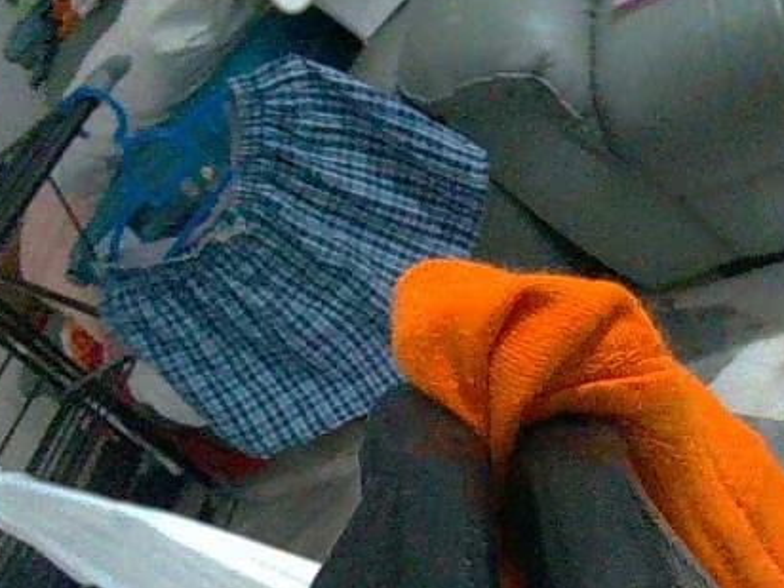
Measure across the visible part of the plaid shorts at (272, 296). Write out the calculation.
Real span ≈ 43.1 cm
Endpoints: (200, 410), (399, 99)
Span in pixels = sqrt((399 - 200)^2 + (410 - 99)^2) = 369 px
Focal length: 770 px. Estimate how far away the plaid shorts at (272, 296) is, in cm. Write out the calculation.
Depth = focal length * real span / span in pixels = 770 * 43.1 / 369 = 89.9 cm
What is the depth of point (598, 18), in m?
0.90
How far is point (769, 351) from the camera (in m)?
1.02
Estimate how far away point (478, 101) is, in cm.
92.5
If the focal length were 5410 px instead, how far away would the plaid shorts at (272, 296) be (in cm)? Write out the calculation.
Depth = focal length * real span / span in pixels = 5410 * 43.1 / 369 = 631.9 cm
